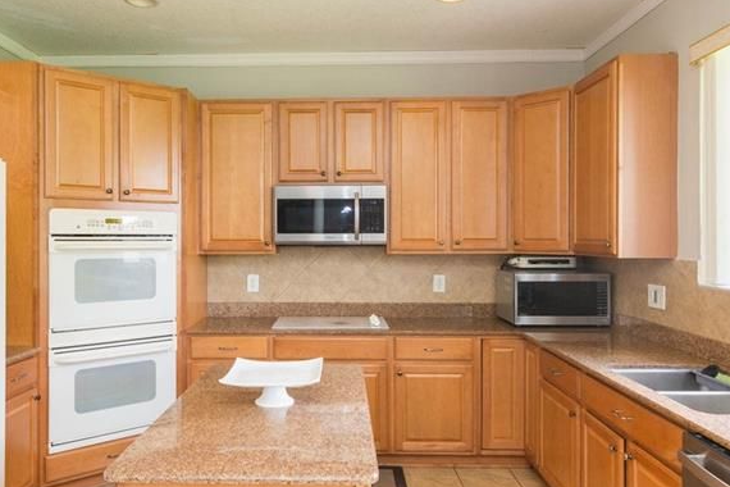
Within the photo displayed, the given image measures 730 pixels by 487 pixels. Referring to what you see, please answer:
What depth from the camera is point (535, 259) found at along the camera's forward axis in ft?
12.1

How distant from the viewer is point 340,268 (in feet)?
12.8

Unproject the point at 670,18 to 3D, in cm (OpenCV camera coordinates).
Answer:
(153, -114, 293)

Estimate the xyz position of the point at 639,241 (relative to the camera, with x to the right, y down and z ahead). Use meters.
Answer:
(1.36, -0.01, 2.89)

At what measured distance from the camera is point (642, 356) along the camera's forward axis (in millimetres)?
2658

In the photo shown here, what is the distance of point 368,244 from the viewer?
360cm

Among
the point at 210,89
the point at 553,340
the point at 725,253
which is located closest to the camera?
the point at 725,253

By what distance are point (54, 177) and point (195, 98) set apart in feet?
3.85

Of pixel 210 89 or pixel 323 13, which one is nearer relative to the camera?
pixel 323 13

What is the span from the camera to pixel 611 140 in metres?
2.93

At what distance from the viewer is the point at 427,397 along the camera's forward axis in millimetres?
3414

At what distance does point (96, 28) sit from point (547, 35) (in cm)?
284

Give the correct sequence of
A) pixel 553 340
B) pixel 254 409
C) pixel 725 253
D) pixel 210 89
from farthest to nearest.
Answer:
pixel 210 89, pixel 553 340, pixel 725 253, pixel 254 409

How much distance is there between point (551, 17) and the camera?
3.34 m

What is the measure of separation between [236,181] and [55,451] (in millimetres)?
1865

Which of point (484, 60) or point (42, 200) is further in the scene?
point (484, 60)

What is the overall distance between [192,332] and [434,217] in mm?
1697

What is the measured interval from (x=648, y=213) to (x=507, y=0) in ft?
4.43

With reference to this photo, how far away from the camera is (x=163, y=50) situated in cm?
366

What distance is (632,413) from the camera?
2150 millimetres

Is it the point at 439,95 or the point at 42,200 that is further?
the point at 439,95

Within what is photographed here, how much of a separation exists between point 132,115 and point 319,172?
119cm

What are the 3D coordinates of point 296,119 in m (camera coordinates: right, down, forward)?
(-0.46, -0.81, 3.58)
